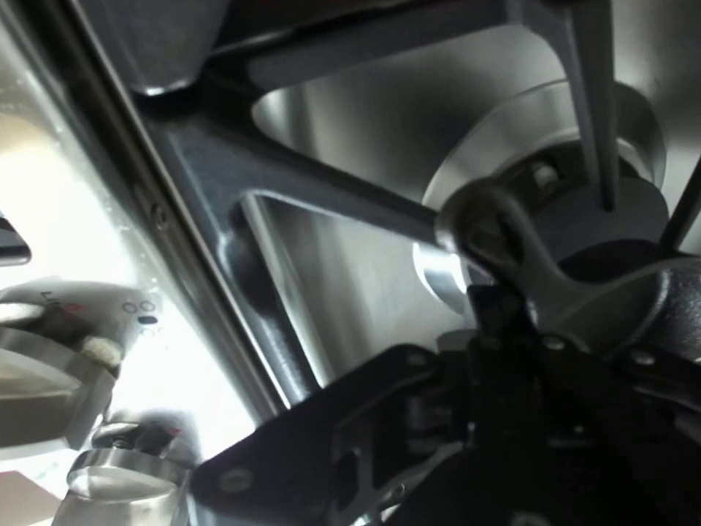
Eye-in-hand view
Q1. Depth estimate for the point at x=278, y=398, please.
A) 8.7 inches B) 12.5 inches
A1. A

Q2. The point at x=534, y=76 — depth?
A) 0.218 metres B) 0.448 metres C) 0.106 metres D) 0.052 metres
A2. A

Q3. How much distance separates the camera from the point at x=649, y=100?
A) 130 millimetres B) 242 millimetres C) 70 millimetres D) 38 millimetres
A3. B

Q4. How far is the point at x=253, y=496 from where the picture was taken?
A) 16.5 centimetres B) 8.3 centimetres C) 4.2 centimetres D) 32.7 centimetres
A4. B

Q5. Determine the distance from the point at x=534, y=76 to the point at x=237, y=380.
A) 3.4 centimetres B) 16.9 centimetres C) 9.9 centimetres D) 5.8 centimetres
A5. B

